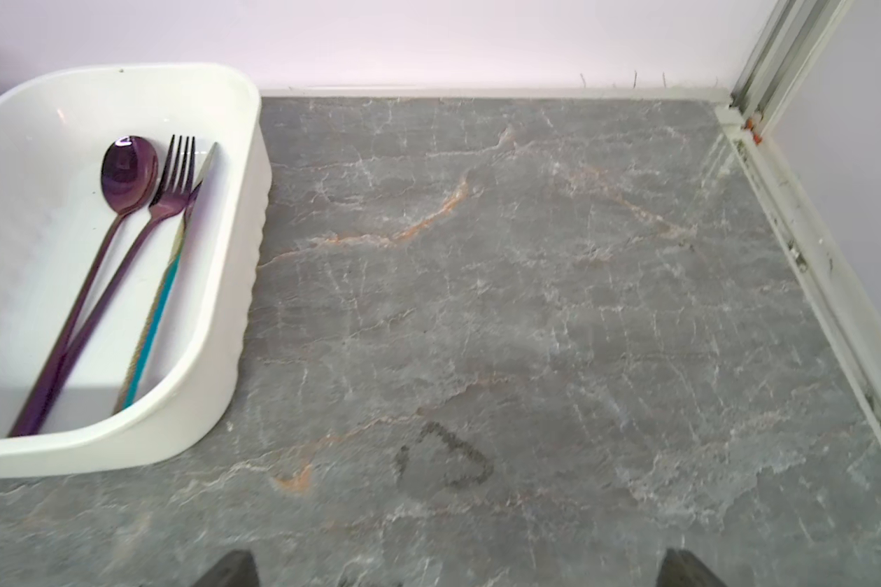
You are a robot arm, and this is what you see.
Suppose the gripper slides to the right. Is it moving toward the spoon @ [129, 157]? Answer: no
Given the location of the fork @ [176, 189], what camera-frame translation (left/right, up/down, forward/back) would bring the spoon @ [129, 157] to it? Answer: right 1.2 inches, down 0.8 inches and forward 0.1 inches
